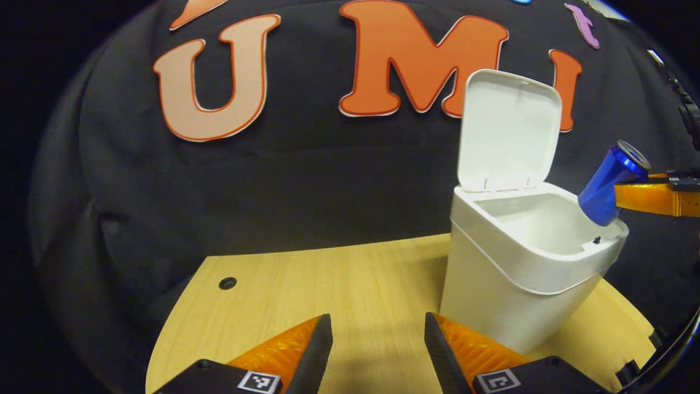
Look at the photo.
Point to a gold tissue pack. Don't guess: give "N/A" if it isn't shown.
N/A
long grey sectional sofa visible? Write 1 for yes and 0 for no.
0
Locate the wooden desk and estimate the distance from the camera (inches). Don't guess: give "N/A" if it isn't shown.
358,294, 18.6in
